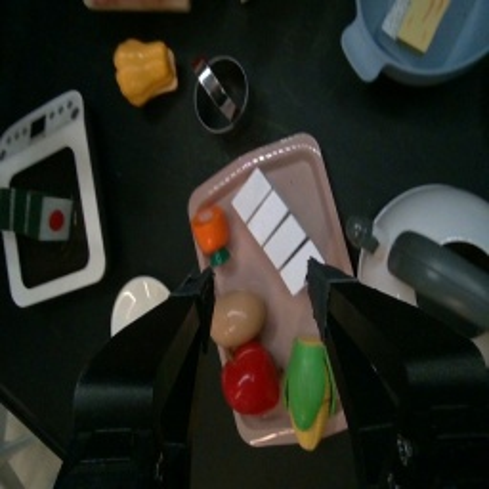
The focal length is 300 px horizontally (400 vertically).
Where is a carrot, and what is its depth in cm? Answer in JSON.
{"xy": [211, 233], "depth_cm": 32.2}
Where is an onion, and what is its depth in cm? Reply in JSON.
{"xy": [239, 319], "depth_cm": 29.8}
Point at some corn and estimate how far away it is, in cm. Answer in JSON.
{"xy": [312, 379], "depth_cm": 27.3}
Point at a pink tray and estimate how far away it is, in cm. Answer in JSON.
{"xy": [287, 182], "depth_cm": 32.7}
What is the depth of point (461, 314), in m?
0.25
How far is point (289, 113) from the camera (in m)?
0.33
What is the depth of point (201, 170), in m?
0.36
